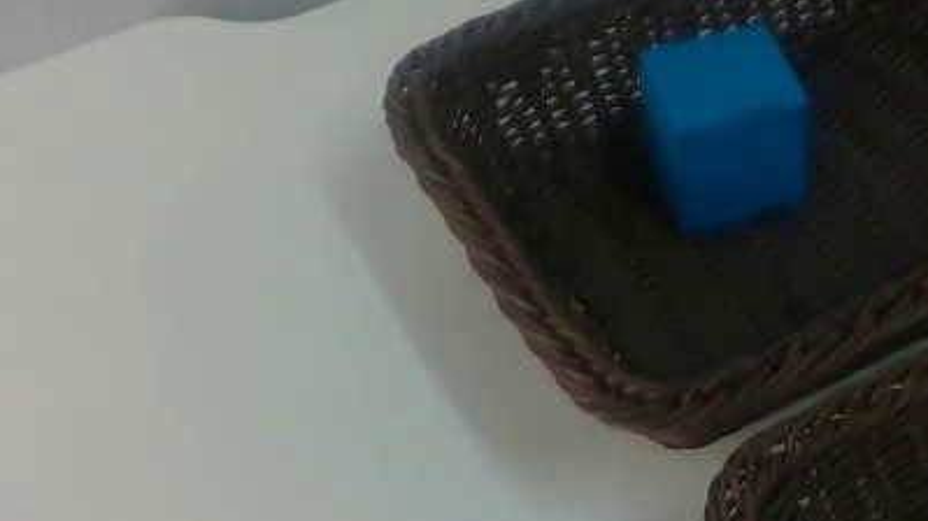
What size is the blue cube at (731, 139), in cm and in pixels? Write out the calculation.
True size ~ 6.7 cm
Opposite edges: (711, 36), (747, 216)
Apparent size = sqrt((747 - 711)**2 + (216 - 36)**2) = 184 px
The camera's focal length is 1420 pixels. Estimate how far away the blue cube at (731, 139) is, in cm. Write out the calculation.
Depth = focal length * true size / apparent size = 1420 * 6.7 / 184 = 51.7 cm
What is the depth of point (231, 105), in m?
0.61
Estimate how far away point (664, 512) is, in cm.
49.5
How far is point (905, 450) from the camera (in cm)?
45.9
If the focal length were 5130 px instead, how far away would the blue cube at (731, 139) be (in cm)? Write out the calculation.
Depth = focal length * true size / apparent size = 5130 * 6.7 / 184 = 186.8 cm
